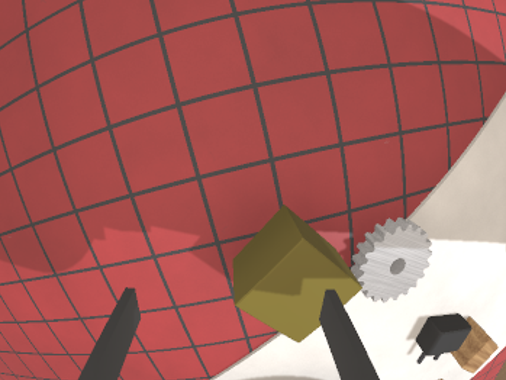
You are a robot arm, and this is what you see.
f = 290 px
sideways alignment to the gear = 3 inches to the right
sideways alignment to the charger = 6 inches to the right
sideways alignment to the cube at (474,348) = 7 inches to the right
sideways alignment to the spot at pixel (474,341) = 7 inches to the right
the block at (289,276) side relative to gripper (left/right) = Right
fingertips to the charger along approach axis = 1 inch
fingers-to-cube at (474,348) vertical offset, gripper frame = 3 inches down
